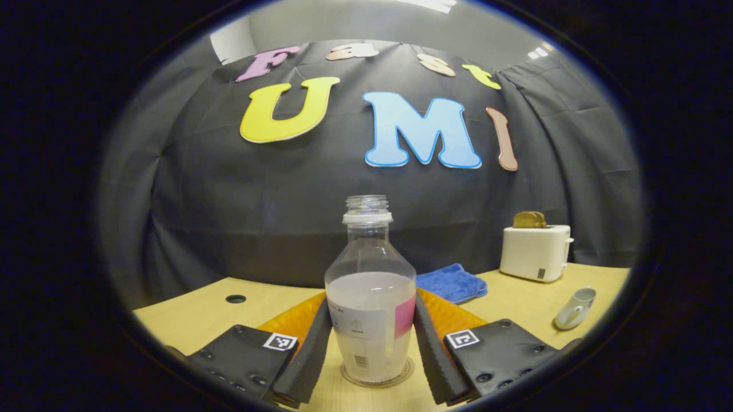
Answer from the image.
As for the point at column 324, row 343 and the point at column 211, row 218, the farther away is the point at column 211, row 218.
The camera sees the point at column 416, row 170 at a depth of 49.7 centimeters.
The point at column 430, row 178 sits 49.8 centimeters from the camera.
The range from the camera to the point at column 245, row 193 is 47.1 centimeters.
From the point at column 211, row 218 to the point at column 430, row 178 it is 73.0 centimeters.
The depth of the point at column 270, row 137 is 48.5 centimeters.
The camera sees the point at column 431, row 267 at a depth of 49.2 centimeters.
